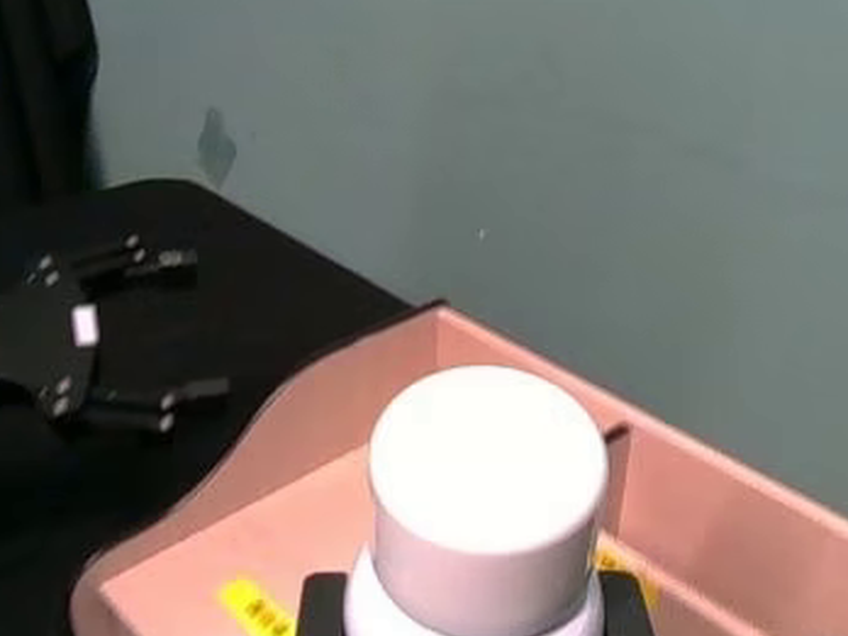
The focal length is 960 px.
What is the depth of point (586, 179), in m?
0.557
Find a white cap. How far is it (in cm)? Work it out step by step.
Pixel: (488, 471)
Endpoints: (376, 504), (600, 504)
Size in the image = 600 − 376 = 224 px
Actual size ≈ 3.0 cm
Distance from the camera = focal length × actual size / size in the image = 960 × 3.0 / 224 = 12.9 cm
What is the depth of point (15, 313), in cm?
41.1
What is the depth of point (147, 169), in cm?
99.7
